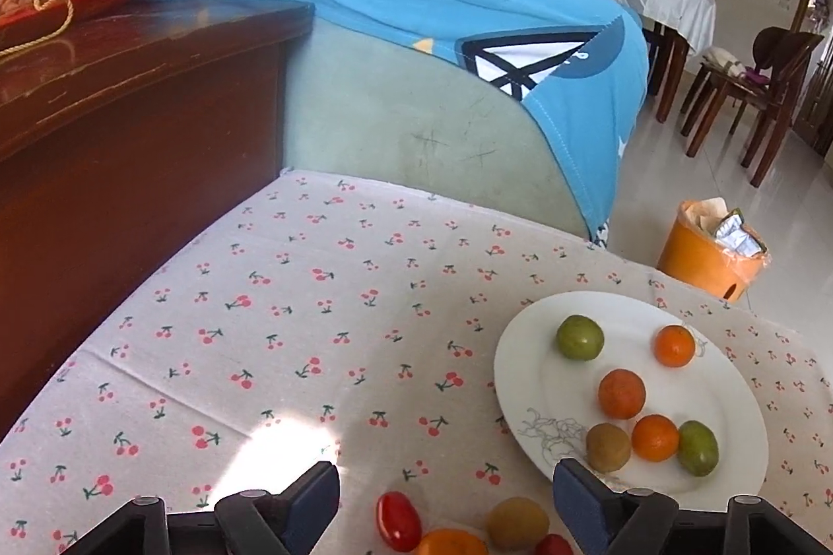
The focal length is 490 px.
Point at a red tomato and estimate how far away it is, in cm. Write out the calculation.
Position in the image: (398, 522)
Edge pixels: (378, 532), (417, 512)
Size in pixels = √((417 - 378)² + (532 - 512)²) = 44 px
Real size ≈ 2.1 cm
Distance from the camera = focal length × real size / size in pixels = 490 × 2.1 / 44 = 23.4 cm
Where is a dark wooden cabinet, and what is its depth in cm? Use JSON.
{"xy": [84, 158], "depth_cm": 22.2}
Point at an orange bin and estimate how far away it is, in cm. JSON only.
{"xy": [711, 263], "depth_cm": 75.5}
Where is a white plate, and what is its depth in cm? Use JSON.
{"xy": [516, 357], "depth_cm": 31.9}
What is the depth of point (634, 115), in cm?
37.3
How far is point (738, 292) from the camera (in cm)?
79.0
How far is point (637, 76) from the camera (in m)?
0.343
